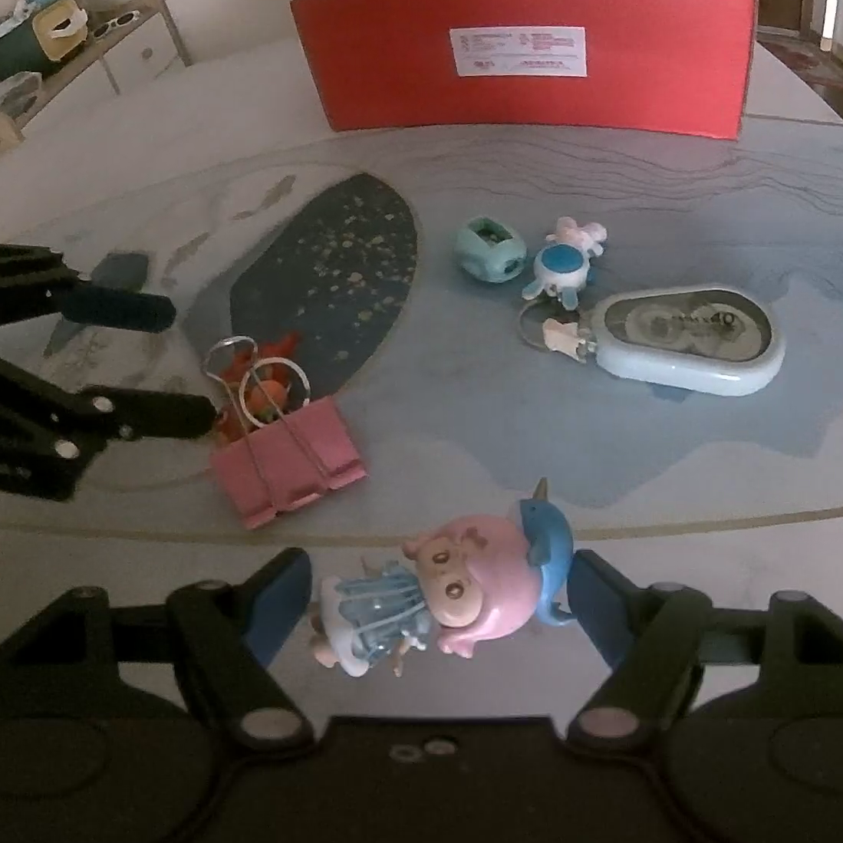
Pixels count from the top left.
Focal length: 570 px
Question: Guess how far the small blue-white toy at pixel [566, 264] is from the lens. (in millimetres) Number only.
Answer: 231

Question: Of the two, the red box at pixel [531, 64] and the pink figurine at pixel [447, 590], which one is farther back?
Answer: red box

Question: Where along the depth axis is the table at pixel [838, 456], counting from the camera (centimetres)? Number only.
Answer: 18.1

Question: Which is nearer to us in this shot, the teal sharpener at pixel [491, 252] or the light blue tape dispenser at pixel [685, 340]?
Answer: light blue tape dispenser

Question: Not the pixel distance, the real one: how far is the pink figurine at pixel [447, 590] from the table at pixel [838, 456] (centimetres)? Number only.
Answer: 16.3

